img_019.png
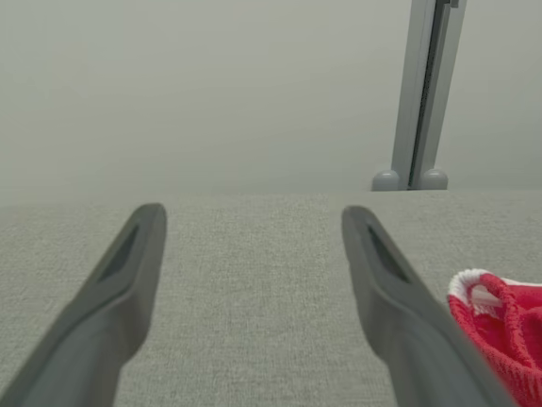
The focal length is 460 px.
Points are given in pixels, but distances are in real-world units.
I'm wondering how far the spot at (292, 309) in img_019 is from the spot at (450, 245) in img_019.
Approximately 12.6 cm
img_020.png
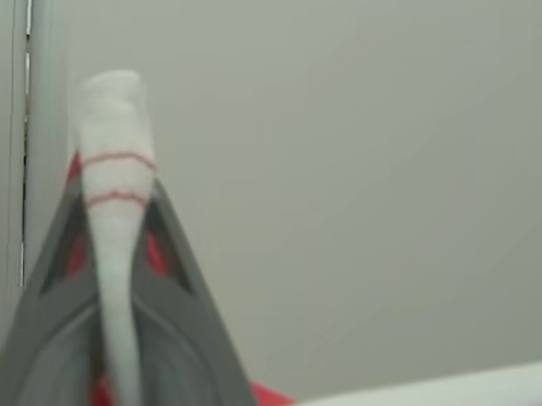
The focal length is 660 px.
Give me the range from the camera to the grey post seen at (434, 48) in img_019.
Approximately 61.5 cm
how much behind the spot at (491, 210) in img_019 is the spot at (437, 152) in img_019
Approximately 31.2 cm
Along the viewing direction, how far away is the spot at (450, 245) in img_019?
Approximately 32.2 cm
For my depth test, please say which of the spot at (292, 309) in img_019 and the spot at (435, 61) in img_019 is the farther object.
The spot at (435, 61) in img_019
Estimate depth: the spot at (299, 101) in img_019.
Approximately 63.9 cm
